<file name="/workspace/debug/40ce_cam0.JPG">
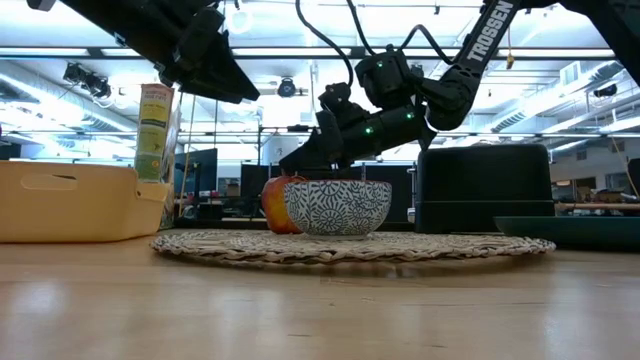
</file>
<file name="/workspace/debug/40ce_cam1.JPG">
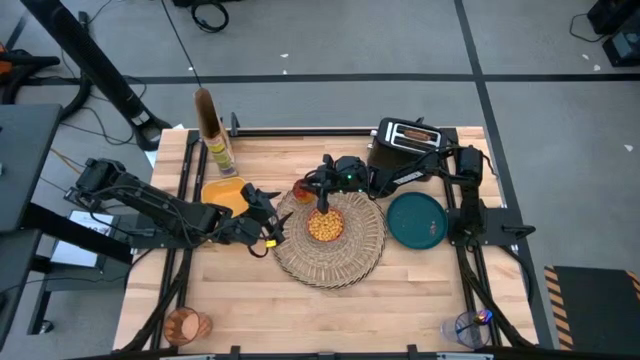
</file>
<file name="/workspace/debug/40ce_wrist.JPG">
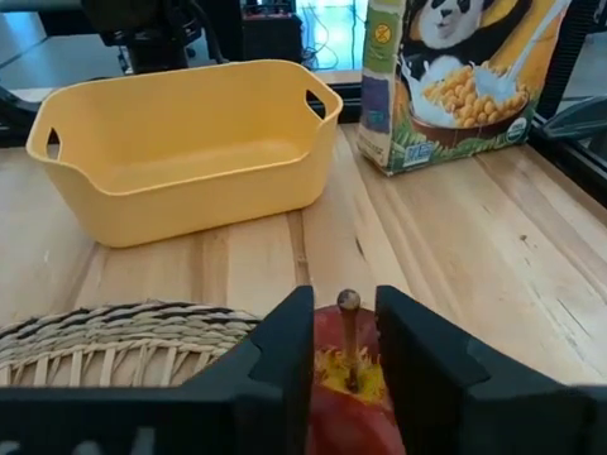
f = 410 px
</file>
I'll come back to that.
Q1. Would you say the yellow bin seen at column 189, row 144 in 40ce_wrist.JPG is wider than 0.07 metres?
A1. Yes

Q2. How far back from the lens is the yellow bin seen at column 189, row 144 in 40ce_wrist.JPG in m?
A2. Somewhere near 0.37 metres.

